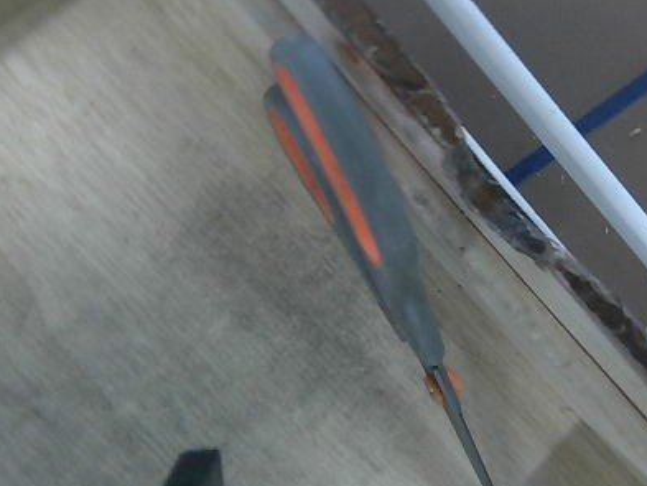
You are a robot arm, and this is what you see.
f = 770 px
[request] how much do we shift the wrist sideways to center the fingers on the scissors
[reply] 33mm to the left
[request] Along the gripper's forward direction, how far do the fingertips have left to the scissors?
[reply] 52mm
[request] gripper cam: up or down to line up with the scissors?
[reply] up
